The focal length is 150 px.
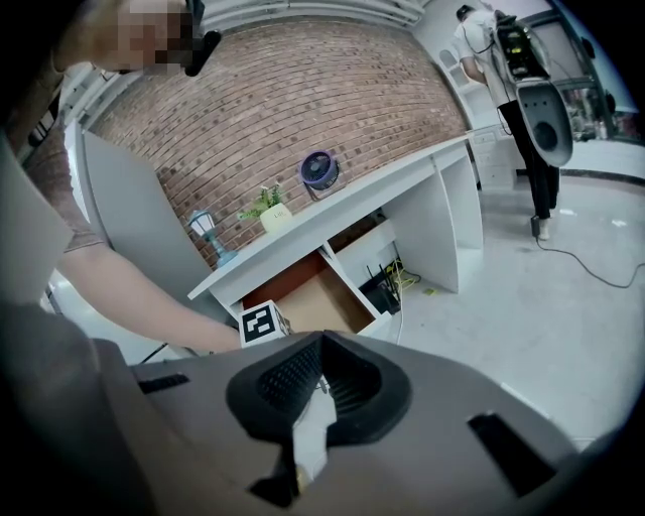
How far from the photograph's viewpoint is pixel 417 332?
634 millimetres

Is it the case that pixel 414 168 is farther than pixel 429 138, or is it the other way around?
pixel 429 138

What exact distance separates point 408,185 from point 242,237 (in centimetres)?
83.5

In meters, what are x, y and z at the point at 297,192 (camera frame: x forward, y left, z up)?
(0.838, 0.146, 0.372)

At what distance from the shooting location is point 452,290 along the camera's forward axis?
0.69 metres

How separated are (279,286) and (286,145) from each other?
2.611ft

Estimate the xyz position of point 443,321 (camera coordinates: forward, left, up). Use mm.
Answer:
(595, -595, -321)

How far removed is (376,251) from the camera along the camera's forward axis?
91.5 centimetres

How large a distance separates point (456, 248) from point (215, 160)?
1300mm

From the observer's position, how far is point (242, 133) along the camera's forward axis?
661mm

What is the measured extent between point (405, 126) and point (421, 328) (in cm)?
147.0

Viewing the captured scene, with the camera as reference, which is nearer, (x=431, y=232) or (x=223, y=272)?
(x=223, y=272)

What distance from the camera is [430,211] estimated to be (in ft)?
1.88

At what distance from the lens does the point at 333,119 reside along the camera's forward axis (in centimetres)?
77.9

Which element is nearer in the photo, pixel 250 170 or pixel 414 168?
pixel 414 168

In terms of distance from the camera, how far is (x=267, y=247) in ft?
1.11

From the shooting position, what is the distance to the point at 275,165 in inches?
30.07
